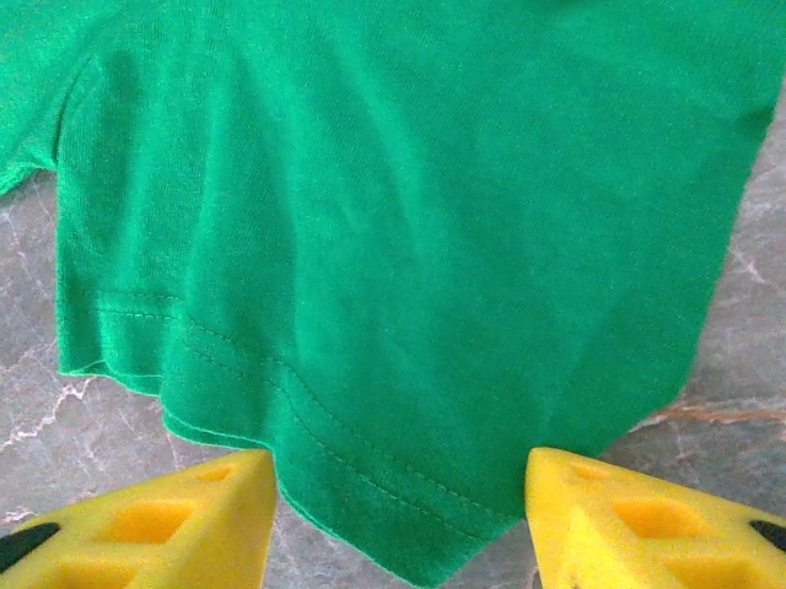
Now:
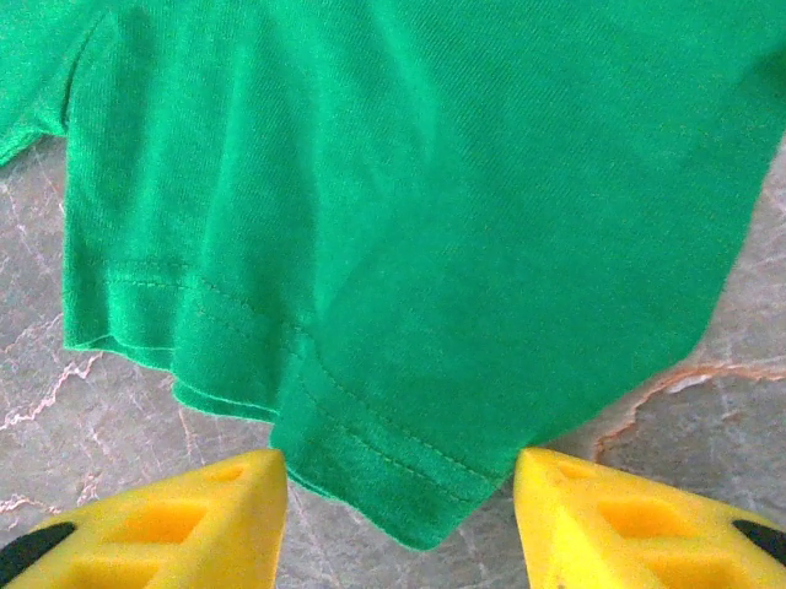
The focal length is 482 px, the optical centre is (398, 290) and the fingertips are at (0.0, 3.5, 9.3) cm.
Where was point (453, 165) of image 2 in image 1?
[427, 205]
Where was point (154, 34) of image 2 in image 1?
[136, 75]
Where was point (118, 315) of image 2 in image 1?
[108, 344]
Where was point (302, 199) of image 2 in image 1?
[281, 236]
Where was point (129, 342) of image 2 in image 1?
[119, 370]
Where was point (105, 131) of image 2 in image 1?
[91, 169]
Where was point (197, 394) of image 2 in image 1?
[184, 426]
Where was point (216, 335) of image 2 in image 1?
[200, 369]
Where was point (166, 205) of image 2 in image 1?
[151, 239]
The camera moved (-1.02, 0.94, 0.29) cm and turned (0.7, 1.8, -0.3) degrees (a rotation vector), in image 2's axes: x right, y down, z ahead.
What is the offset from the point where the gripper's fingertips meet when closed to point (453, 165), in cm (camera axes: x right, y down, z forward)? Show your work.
In image 1: (427, 205)
Lens distortion: small
Corrected for the turn = (427, 205) rotated by (-0.7, -1.8, 0.3) degrees = (412, 211)
Shift in y = 211 - 165 = 46 px
Pixels from centre = 211 - 290 = -79 px
Depth = (focal length * move down - pixels from centre * move ahead) / shift = (482 * 0.94 - (-79) * 0.29) / 46 = (453.08 - (-22.91)) / 46 = 475.99 / 46 = 10.3 cm
Right of the camera = (x - centre x) * depth / focal length = (453 - 398) * 10.3 / 482 = 1.2 cm
Down from the camera = (y - centre y) * depth / focal length = (165 - 290) * 10.3 / 482 = -2.7 cm
Offset = (right, down, depth) - fingertips = (1.2, -2.7, 10.3) - (0.0, 3.5, 9.3) = (1.2, -6.2, 1.0) cm
Between the fingers? no
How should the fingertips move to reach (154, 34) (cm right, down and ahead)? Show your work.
In image 1: (136, 75)
Lens distortion: small
Corrected for the turn = (136, 75) rotated by (-0.7, -1.8, 0.3) degrees = (119, 77)
Shift in y = 77 - 34 = 43 px
Pixels from centre = 77 - 290 = -213 px
Depth = (focal length * move down - pixels from centre * move ahead) / shift = (482 * 0.94 - (-213) * 0.29) / 43 = (453.08 - (-61.77)) / 43 = 514.85 / 43 = 12.0 cm
Right of the camera ~ -6.2 cm
Down from the camera ~ -6.5 cm
Offset = (right, down, depth) - fingertips = (-6.2, -6.5, 12.0) - (0.0, 3.5, 9.3) = (-6.2, -10.0, 2.7) cm
Between the fingers? no
